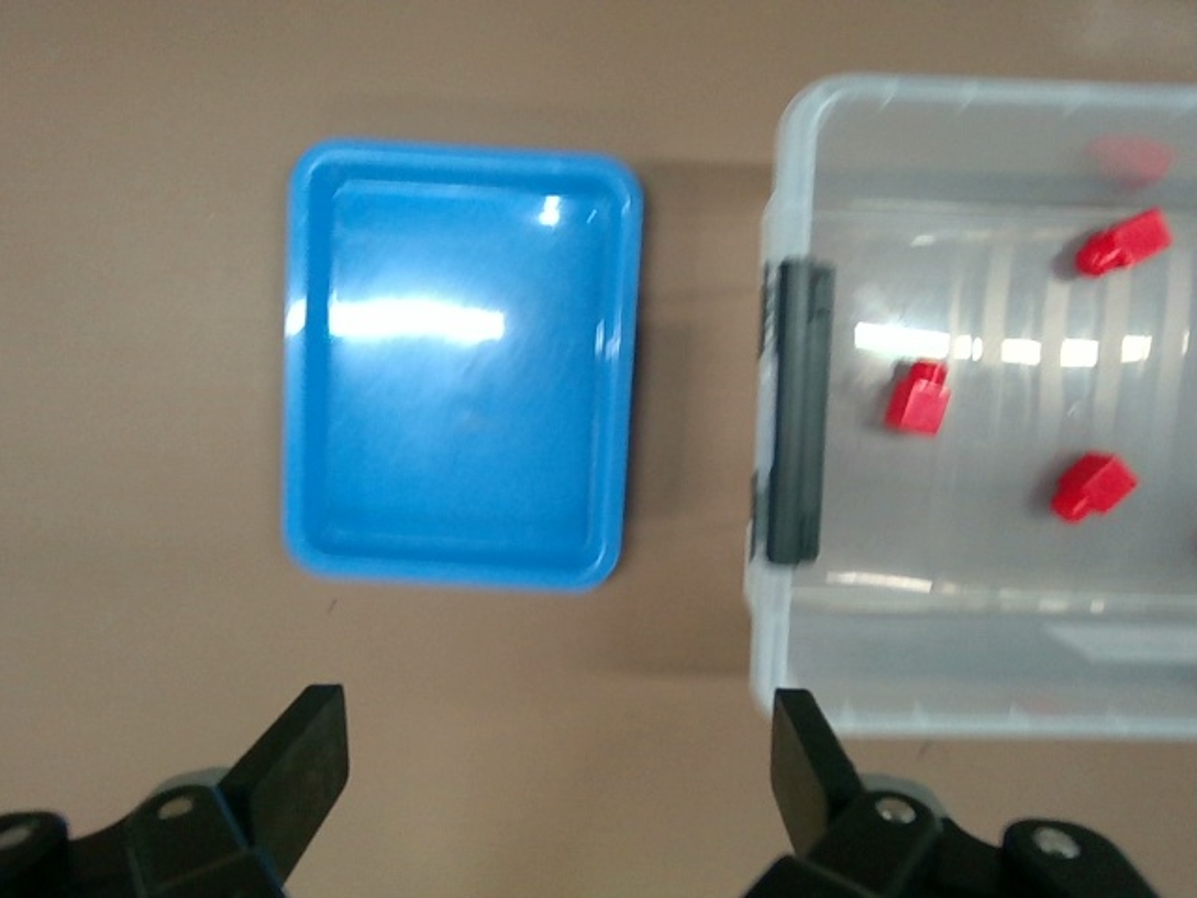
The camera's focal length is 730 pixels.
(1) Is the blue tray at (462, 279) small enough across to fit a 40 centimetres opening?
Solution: Yes
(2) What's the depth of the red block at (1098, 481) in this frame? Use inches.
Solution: 22.3
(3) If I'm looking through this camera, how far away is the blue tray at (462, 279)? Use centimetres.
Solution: 57.6
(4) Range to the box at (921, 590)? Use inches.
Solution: 23.9
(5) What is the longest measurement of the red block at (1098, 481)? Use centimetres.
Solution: 6.1
